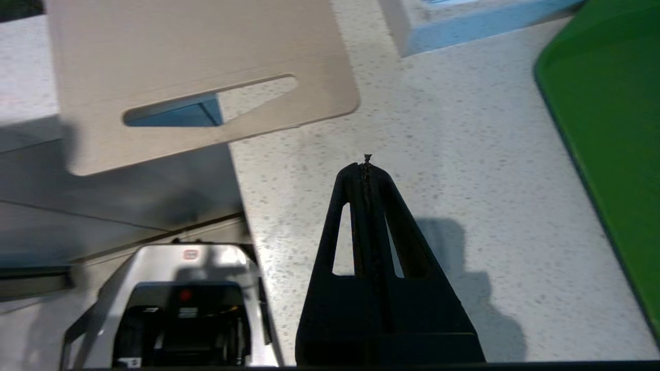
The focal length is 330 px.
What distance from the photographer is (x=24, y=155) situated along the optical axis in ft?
1.165

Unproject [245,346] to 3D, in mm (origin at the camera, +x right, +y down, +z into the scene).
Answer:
(-214, 396, 827)

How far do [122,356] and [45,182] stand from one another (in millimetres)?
578

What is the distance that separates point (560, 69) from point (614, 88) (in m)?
0.054

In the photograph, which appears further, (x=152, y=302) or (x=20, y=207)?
(x=152, y=302)

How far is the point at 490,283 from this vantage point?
0.266 metres

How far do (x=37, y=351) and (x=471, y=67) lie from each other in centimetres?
152.2

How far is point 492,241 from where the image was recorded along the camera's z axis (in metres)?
0.274

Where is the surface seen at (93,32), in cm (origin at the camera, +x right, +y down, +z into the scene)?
(-21.7, -14.1, 30.1)

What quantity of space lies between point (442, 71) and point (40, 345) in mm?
1489

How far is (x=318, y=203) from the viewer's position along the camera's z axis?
278 mm

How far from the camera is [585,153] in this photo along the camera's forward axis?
288 mm

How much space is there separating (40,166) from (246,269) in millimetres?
565

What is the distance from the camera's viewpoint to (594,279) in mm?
270

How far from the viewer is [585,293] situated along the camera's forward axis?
26.7cm

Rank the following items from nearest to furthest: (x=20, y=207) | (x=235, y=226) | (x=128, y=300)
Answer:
(x=20, y=207) < (x=128, y=300) < (x=235, y=226)

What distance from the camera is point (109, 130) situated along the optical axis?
284 mm

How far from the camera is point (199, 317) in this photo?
0.844 m

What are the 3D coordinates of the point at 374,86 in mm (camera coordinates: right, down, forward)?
(39, -91, 302)

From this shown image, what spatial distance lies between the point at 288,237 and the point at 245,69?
15.5 cm

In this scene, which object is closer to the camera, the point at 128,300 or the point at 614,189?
the point at 614,189

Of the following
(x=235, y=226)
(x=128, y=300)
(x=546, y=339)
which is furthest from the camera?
(x=235, y=226)

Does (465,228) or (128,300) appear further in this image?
(128,300)
